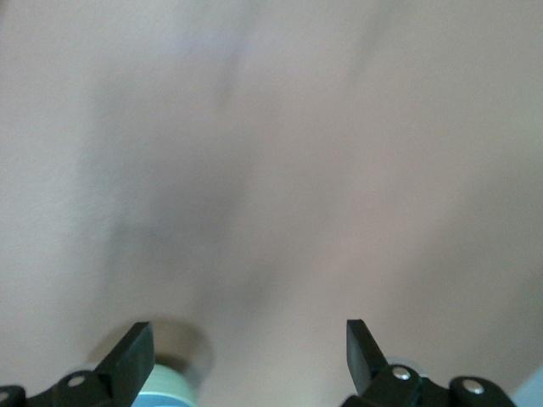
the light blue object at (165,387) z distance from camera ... 0.332 m
